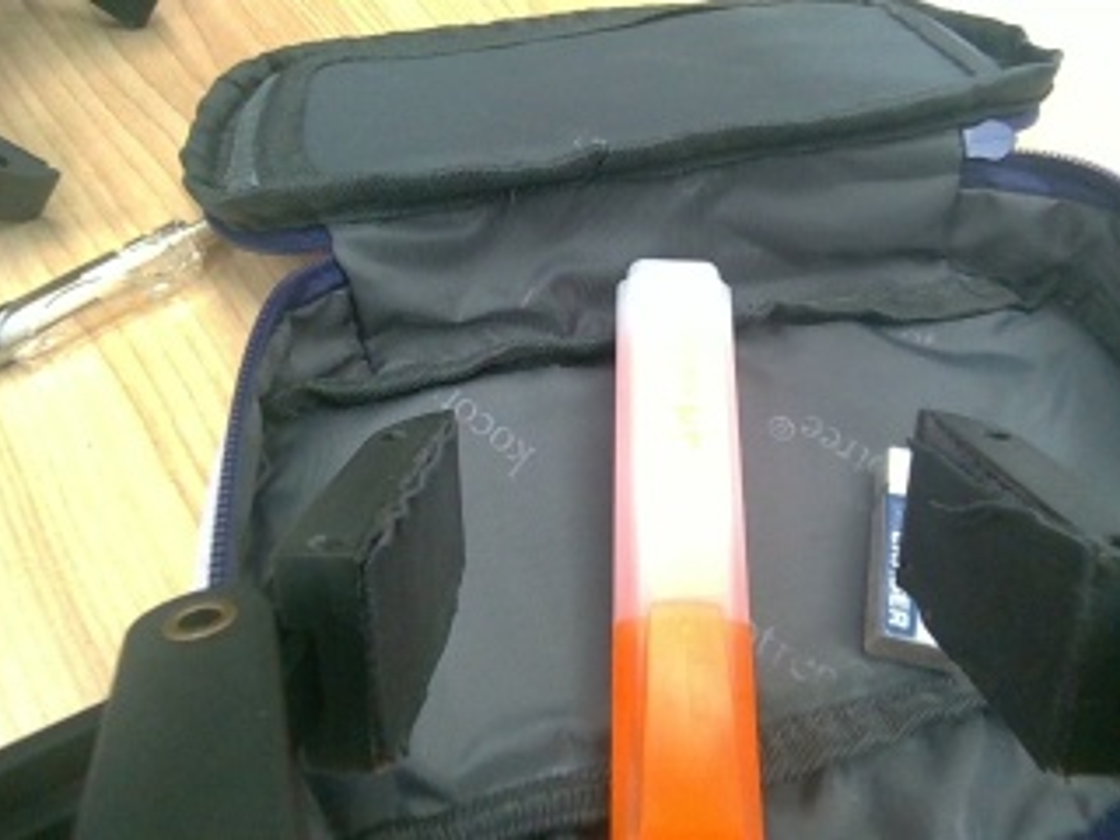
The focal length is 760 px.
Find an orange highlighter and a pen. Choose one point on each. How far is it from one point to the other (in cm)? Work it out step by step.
Orange highlighter: at (684, 796), depth ≈ 11.8 cm
Pen: at (141, 271), depth ≈ 18.6 cm
Offset across the image ≈ 15.9 cm
Depth offset = 18.6 - 11.8 = 6.8 cm
Straight-line distance = sqrt(offset across the image^2 + depth offset^2) = sqrt(15.9^2 + 6.8^2) = 17.3 cm
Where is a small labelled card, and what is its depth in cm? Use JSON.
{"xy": [901, 638], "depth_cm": 13.9}
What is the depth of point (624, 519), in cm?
14.3
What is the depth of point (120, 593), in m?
0.15
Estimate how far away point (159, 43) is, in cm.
24.5
